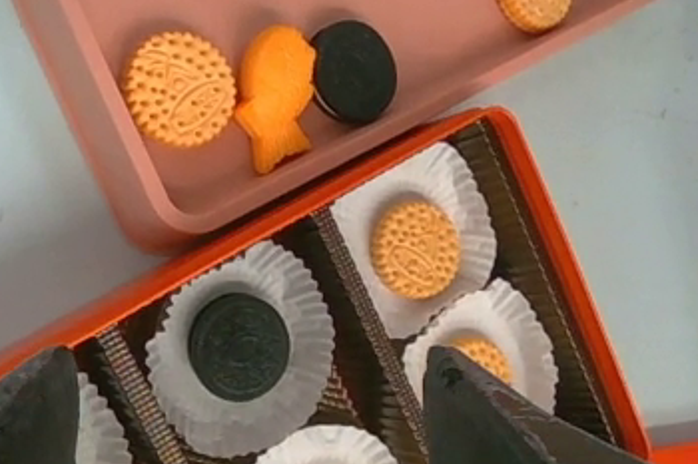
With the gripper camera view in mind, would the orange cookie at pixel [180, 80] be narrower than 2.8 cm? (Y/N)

N

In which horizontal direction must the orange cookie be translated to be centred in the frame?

Right

